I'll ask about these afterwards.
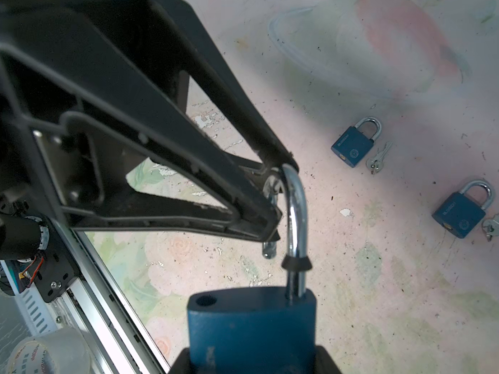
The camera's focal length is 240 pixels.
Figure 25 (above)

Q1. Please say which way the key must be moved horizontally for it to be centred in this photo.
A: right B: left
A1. B

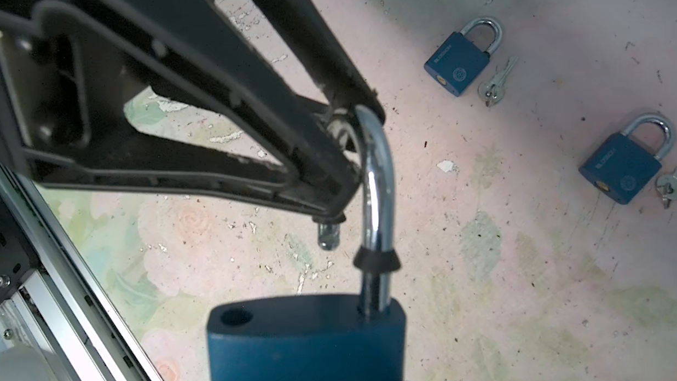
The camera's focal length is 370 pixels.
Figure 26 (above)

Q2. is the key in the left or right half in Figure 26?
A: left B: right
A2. B

